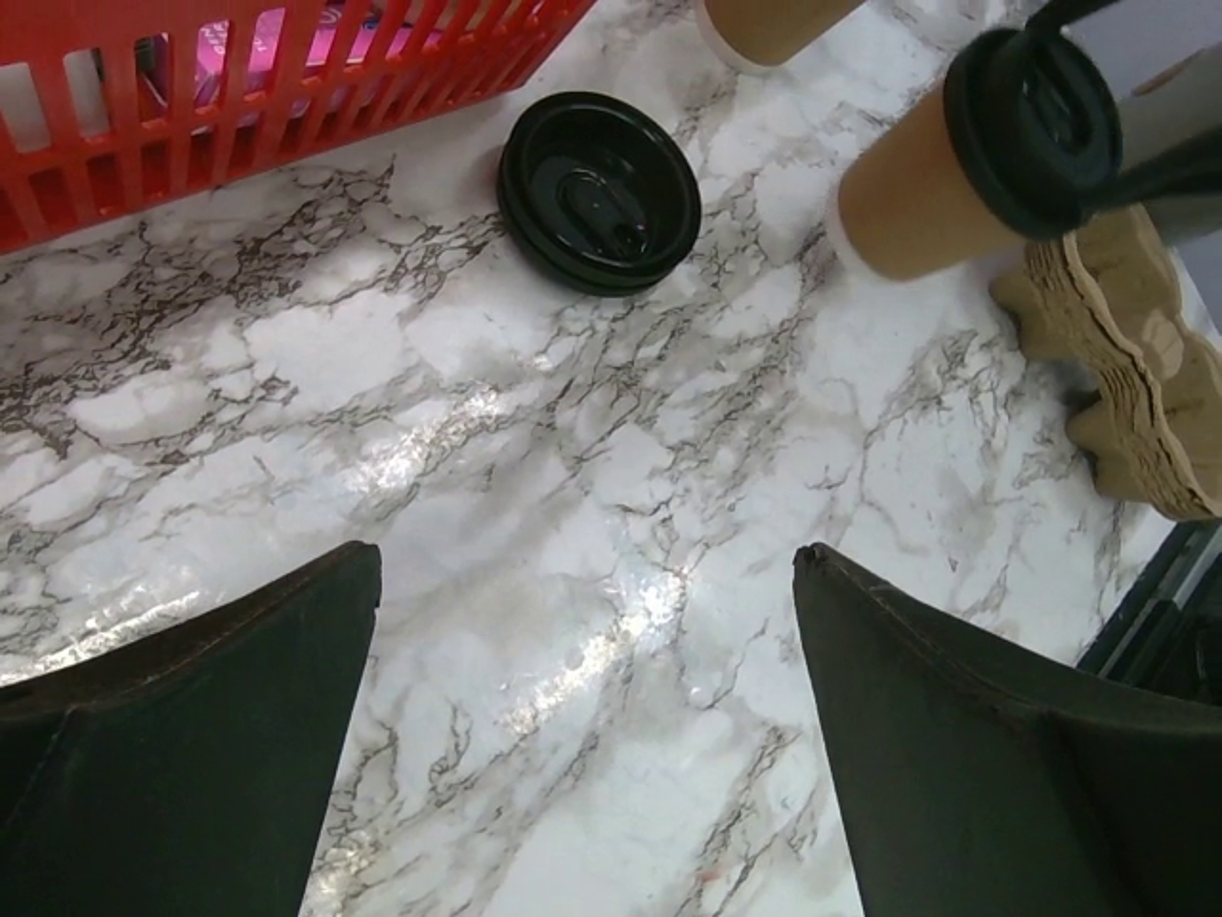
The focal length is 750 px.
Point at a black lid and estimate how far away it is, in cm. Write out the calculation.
Location: (596, 190)
Endpoints: (521, 119), (671, 269)
Size in pixels = √((671 − 521)² + (269 − 119)²) = 212 px
True size ≈ 8.7 cm
Distance from the camera = focal length × true size / size in pixels = 750 × 8.7 / 212 = 30.8 cm
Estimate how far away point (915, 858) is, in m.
0.091
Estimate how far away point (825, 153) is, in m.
0.437
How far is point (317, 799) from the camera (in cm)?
12.0
